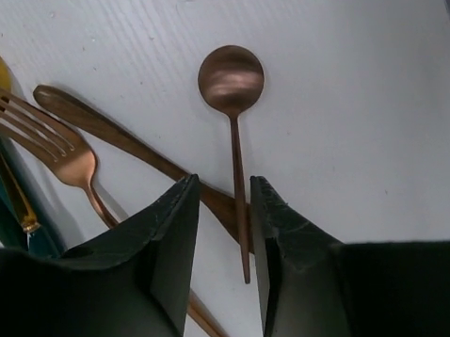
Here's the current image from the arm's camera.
<question>gripper pushed 0.8 inches where it points... still short of the copper spoon seen at (232, 80)?</question>
<answer>Yes.</answer>
<question>Sighting down the gripper, is the copper spoon seen at (232, 80) within 2 inches of that line?</question>
<answer>Yes.</answer>
